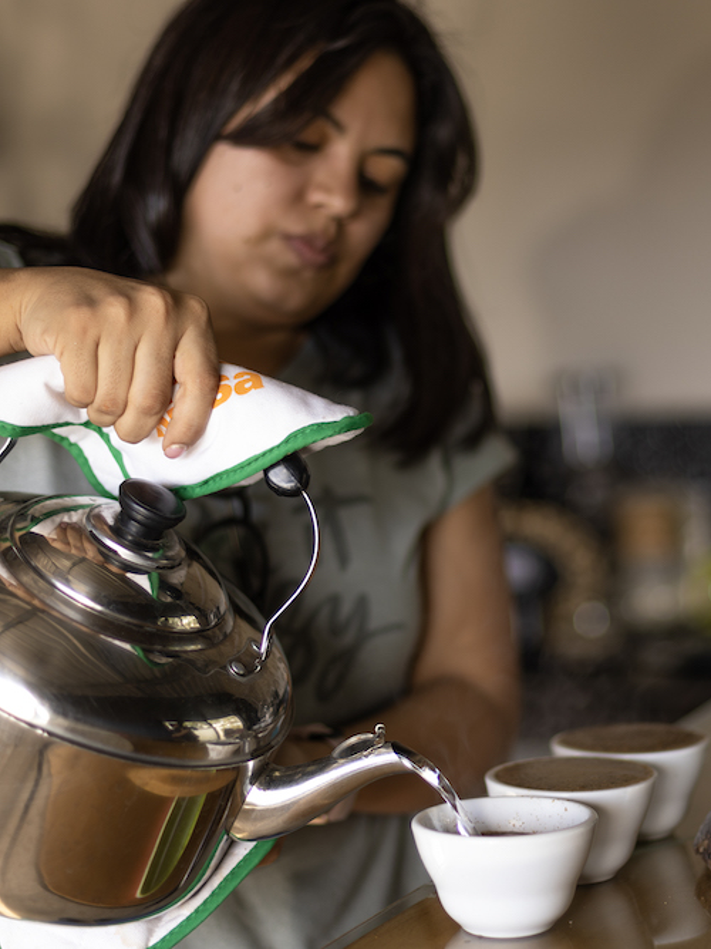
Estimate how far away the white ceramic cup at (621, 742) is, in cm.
84.9
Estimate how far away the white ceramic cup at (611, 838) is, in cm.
75.6
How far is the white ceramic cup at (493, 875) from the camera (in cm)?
66.4
